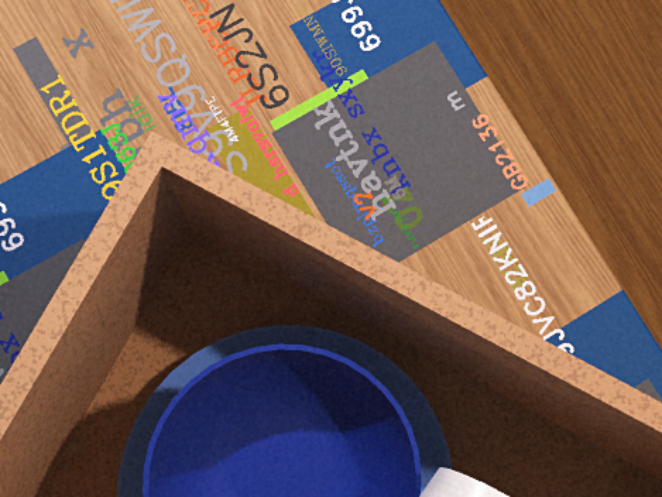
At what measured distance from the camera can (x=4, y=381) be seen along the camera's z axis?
0.62 meters

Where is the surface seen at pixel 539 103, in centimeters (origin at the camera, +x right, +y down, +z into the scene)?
(27.4, -19.0, 162.4)

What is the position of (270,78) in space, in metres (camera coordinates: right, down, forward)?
(-0.040, -0.112, 0.831)

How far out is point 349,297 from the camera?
2.415ft

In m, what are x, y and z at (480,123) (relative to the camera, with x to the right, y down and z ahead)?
(0.100, -0.083, 0.828)

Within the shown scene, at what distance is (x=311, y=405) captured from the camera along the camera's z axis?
2.354ft

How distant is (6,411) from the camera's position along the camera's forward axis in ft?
2.04

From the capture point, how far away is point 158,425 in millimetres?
667

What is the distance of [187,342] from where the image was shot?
2.611ft

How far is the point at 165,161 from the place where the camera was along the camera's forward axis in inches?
25.39

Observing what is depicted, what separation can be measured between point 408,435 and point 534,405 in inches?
4.89

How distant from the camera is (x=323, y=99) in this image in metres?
0.83

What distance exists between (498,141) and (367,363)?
0.576 feet

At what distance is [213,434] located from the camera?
28.00 inches
